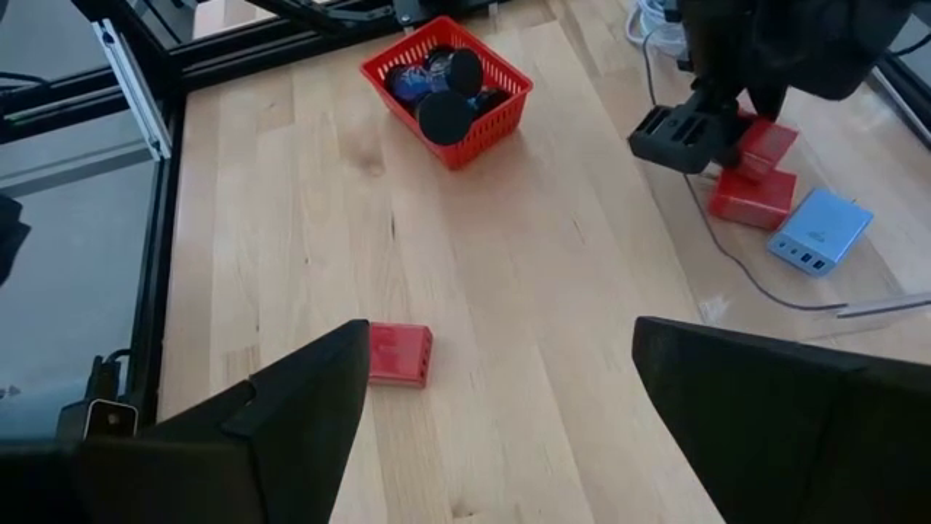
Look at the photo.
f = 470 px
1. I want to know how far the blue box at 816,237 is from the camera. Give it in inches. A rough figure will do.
14
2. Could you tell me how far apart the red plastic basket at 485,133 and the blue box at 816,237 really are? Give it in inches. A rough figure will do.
11
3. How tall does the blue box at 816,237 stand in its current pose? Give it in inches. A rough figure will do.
1
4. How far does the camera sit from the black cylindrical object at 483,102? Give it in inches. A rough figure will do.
18
